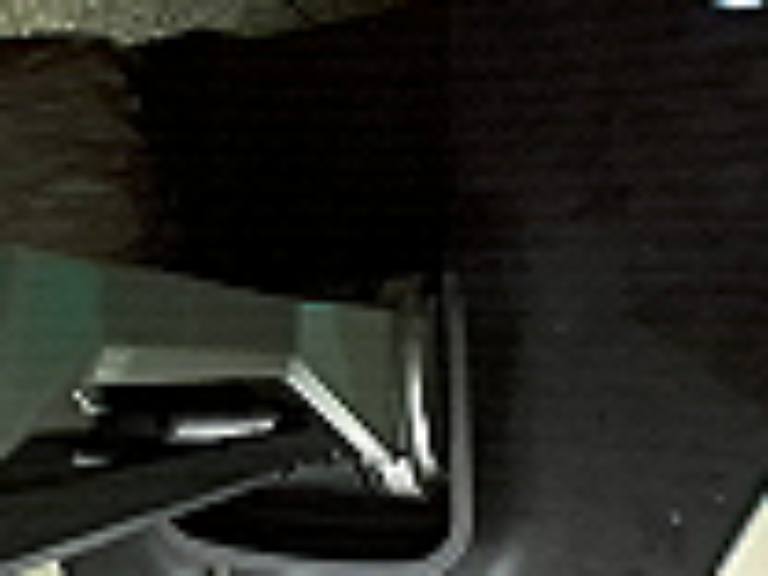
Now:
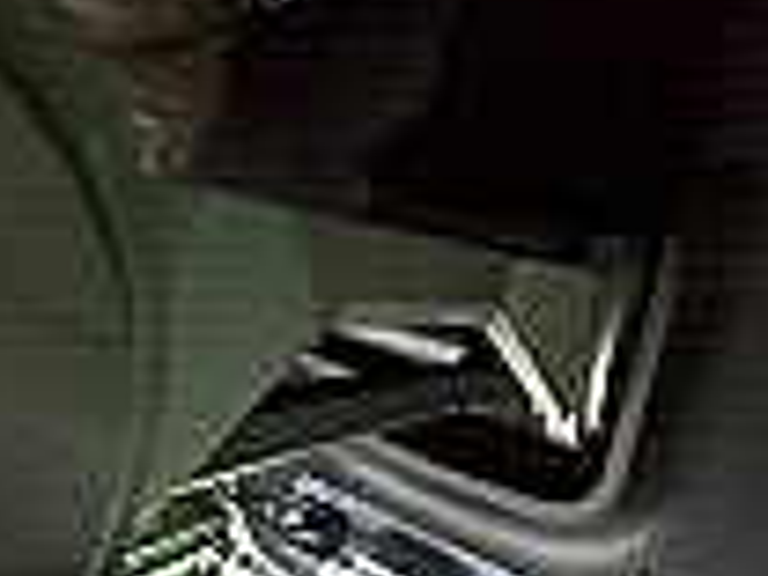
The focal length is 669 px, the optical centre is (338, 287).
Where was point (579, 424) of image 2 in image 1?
[415, 470]
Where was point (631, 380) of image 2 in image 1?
[452, 413]
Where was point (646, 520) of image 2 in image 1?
[503, 551]
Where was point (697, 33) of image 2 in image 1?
[425, 99]
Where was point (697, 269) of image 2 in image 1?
[481, 299]
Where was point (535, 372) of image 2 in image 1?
[349, 416]
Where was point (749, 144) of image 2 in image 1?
[491, 181]
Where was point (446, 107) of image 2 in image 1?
[226, 204]
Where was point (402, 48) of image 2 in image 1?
[173, 159]
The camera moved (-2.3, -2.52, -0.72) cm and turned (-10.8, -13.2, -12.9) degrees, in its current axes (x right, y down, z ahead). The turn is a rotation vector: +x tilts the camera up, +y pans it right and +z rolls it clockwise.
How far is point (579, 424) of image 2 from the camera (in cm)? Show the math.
Same point in image 1: (415, 470)
Lens distortion: small
Without the rotation = (415, 470) rotated by (10.8, 13.2, 12.9) degrees = (541, 376)
Disparity in y = 376 - 424 = -48 px
Pixels from centre = 376 - 287 = 89 px
Depth = (focal length * move down - pixels from centre * move ahead) / disparity = (669 * (-2.52) - 89 * (-0.72)) / (-48) = (-1685.88 - (-64.08)) / (-48) = -1621.8 / (-48) = 33.8 cm
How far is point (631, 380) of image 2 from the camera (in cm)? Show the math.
Same point in image 1: (452, 413)
Lens distortion: small
Without the rotation = (452, 413) rotated by (10.8, 13.2, 12.9) degrees = (596, 331)
Disparity in y = 331 - 380 = -49 px
Pixels from centre = 331 - 287 = 44 px
Depth = (focal length * move down - pixels from centre * move ahead) / disparity = (669 * (-2.52) - 44 * (-0.72)) / (-49) = (-1685.88 - (-31.68)) / (-49) = -1654.2 / (-49) = 33.8 cm
